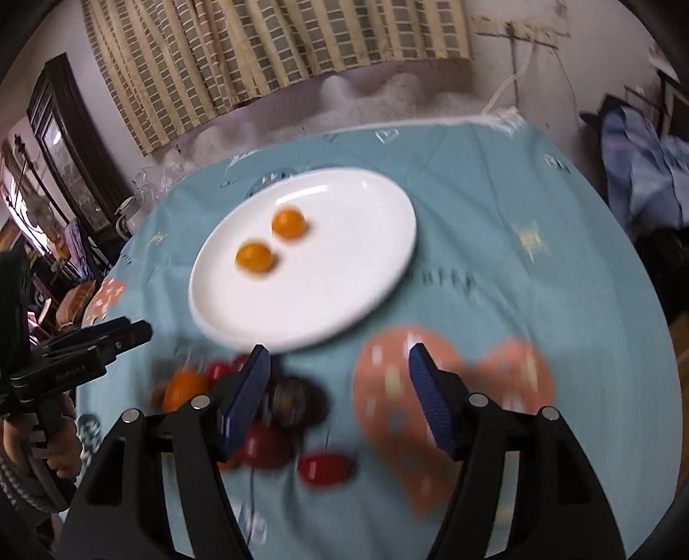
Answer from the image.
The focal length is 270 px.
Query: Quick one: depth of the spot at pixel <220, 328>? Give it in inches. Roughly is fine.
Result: It's about 9 inches away.
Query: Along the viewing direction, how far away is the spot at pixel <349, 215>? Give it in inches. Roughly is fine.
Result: Close to 12 inches.
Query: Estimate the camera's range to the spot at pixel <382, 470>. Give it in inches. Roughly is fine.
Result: The spot at pixel <382, 470> sits about 6 inches away.
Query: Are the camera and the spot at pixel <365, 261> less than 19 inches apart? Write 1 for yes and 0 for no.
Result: 1
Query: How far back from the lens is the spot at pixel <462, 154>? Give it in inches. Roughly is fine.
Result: It's roughly 13 inches from the lens.
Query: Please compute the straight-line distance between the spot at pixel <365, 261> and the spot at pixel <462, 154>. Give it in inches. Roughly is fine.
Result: The distance is about 9 inches.
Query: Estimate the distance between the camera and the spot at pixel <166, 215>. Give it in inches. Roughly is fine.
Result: Close to 19 inches.
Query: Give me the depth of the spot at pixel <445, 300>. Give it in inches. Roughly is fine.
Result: Maybe 8 inches.
